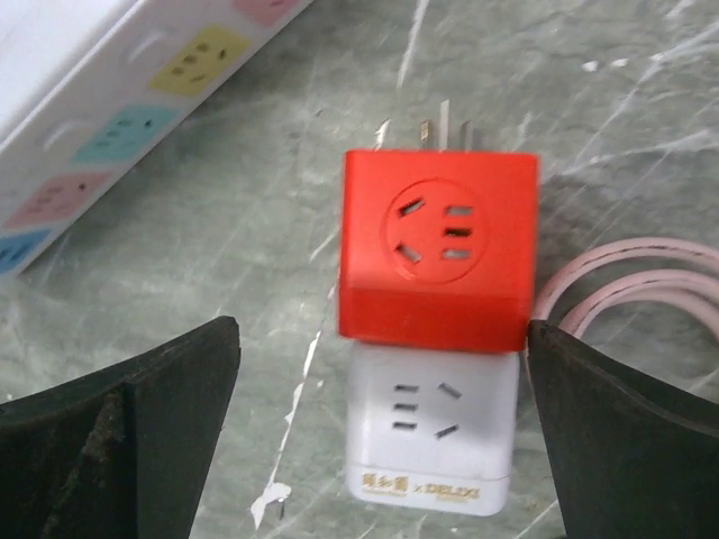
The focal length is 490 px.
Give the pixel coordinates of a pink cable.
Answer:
(690, 303)

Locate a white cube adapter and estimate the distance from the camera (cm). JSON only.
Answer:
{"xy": [431, 432], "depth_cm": 15.8}

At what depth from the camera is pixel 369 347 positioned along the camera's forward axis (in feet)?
0.529

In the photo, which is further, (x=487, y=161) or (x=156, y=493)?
(x=487, y=161)

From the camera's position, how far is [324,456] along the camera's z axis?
9.41 inches

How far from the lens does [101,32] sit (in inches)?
5.46

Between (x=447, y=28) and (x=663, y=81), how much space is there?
0.279 feet

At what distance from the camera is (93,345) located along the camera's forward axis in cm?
25.7

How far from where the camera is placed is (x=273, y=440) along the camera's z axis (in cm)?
24.4

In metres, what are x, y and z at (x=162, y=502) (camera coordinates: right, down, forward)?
(-0.041, 0.049, 0.106)

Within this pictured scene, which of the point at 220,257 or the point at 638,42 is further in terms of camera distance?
the point at 220,257

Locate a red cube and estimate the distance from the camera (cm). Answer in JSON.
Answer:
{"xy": [439, 249], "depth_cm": 14.4}

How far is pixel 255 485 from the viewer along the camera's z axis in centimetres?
25.1

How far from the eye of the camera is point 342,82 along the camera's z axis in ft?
0.665

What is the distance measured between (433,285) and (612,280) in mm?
94

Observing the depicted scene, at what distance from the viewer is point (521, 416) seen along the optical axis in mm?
212

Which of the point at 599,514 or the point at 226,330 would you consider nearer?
the point at 599,514

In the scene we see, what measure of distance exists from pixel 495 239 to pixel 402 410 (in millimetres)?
64

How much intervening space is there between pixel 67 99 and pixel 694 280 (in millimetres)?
218

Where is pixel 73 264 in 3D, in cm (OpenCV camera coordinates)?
(-14.0, -0.3, 25.0)
